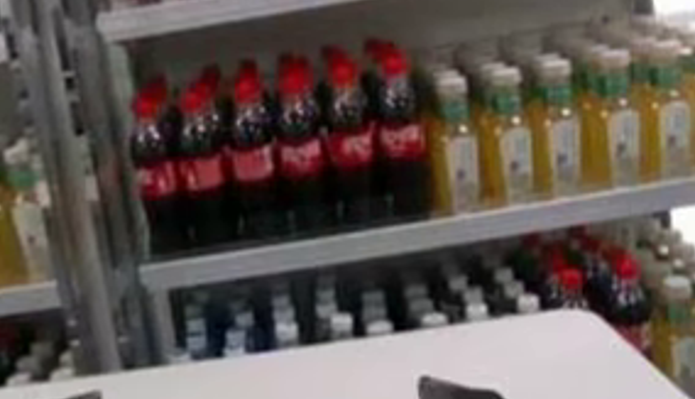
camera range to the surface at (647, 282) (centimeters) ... 126
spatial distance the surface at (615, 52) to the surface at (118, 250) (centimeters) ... 74
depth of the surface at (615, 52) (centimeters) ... 117
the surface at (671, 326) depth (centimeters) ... 120
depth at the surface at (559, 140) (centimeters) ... 117
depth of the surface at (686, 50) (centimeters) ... 118
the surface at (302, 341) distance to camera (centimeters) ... 122
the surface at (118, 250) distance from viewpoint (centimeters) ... 112
